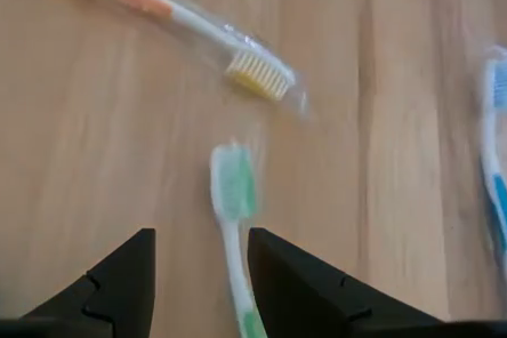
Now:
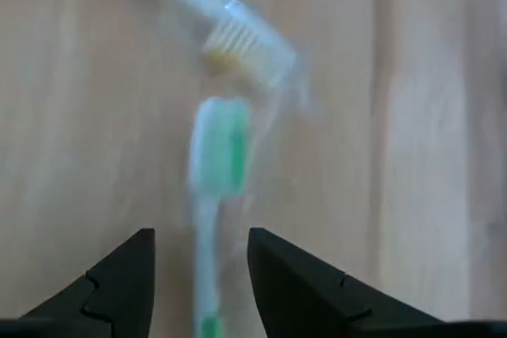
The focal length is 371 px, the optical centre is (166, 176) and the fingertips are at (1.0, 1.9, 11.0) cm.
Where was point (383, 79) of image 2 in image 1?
[367, 97]
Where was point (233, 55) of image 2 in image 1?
[247, 78]
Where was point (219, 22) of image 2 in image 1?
[236, 54]
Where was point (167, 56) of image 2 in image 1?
[198, 79]
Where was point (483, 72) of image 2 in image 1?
[451, 89]
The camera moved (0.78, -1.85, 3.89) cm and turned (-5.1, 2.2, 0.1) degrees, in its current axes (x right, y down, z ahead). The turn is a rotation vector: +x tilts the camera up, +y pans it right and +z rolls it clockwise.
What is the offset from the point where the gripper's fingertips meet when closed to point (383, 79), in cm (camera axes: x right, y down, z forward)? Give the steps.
Same point in image 1: (367, 97)
Lens distortion: small
With the camera's turn undone = (367, 97) rotated by (5.1, -2.2, -0.1) degrees = (353, 63)
Parallax in x = 353 - 383 = -30 px
Pixels from centre = 353 - 166 = 187 px
Depth = (focal length * move right - pixels from centre * move ahead) / parallax = (371 * 0.78 - 187 * 3.89) / (-30) = (289.38 - 727.43) / (-30) = -438.05 / (-30) = 14.6 cm
Right of the camera = (x - centre x) * depth / focal length = (383 - 166) * 14.6 / 371 = 8.5 cm
Down from the camera = (y - centre y) * depth / focal length = (79 - 176) * 14.6 / 371 = -3.8 cm
Offset = (right, down, depth) - fingertips = (8.5, -3.8, 14.6) - (1.0, 1.9, 11.0) = (7.5, -5.7, 3.6) cm
Between the fingers? no
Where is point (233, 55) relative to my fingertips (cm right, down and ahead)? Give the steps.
Same point in image 1: (247, 78)
Lens distortion: small
With the camera's turn undone = (247, 78) rotated by (5.1, -2.2, -0.1) degrees = (234, 43)
Parallax in y = 43 - 55 = -12 px
Pixels from centre = 43 - 176 = -133 px
Depth = (focal length * move down - pixels from centre * move ahead) / parallax = (371 * (-1.85) - (-133) * 3.89) / (-12) = (-686.35 - (-517.37)) / (-12) = -168.98 / (-12) = 14.1 cm
Right of the camera = (x - centre x) * depth / focal length = (233 - 166) * 14.1 / 371 = 2.5 cm
Down from the camera = (y - centre y) * depth / focal length = (55 - 176) * 14.1 / 371 = -4.6 cm
Offset = (right, down, depth) - fingertips = (2.5, -4.6, 14.1) - (1.0, 1.9, 11.0) = (1.5, -6.5, 3.1) cm
Between the fingers? no
